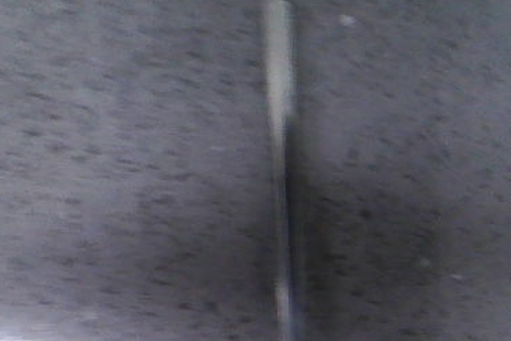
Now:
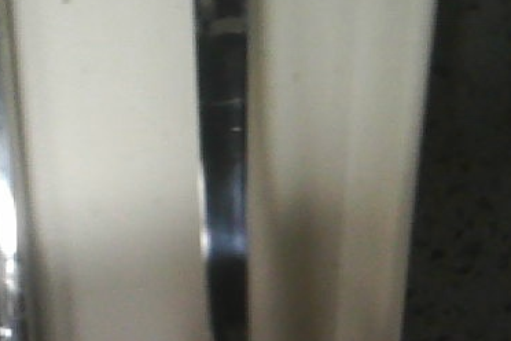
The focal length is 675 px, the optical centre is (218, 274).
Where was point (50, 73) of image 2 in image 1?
out of view
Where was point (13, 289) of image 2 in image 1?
out of view
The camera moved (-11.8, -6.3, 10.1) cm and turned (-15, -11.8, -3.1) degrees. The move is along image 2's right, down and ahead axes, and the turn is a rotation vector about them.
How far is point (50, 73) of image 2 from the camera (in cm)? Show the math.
In image 1: out of view, so can't triangulate
Depth by eye ≈ 10.9 cm
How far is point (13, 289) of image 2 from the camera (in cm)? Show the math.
In image 1: out of view, so can't triangulate
Depth by eye ≈ 12.3 cm
